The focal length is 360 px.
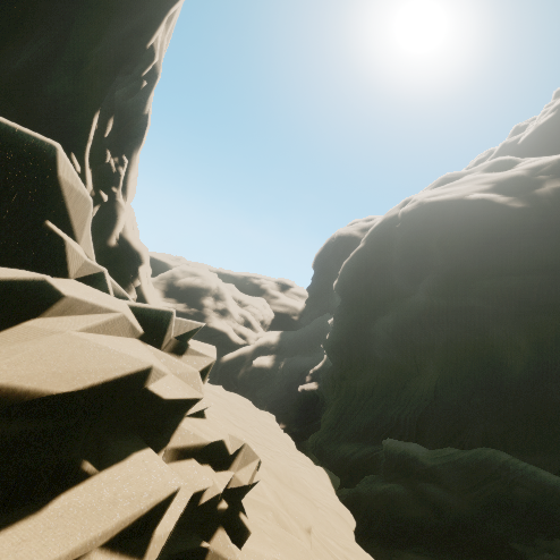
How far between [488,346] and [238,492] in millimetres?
27342

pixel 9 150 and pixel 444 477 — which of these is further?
pixel 444 477

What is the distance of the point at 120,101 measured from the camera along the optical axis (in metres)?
16.4

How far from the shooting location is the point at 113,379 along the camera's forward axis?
223 cm

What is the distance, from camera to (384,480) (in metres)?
20.7

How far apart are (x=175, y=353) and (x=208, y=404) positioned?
1167mm

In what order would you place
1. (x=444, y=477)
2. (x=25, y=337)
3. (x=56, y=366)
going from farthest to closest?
(x=444, y=477)
(x=25, y=337)
(x=56, y=366)

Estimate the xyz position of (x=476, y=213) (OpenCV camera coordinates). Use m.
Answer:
(16.55, -5.72, 32.38)

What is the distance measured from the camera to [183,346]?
3.62 metres

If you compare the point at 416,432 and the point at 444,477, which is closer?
the point at 444,477

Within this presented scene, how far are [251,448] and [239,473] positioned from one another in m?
0.42

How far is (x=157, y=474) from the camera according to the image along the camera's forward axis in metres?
2.21

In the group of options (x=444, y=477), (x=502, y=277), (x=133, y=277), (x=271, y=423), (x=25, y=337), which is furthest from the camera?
(x=502, y=277)

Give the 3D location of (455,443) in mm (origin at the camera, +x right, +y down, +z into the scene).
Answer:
(11114, 10503, 24908)

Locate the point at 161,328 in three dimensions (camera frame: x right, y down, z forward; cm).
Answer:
(-117, 47, 347)

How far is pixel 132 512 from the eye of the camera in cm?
191

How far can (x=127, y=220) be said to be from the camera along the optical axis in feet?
76.5

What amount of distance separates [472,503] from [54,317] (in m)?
20.0

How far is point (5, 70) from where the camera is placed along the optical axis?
10.8m

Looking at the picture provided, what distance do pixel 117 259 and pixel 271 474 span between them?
17.0 meters

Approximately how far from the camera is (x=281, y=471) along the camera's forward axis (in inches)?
487

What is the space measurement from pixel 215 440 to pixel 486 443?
24309 millimetres

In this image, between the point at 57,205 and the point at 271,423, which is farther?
the point at 271,423
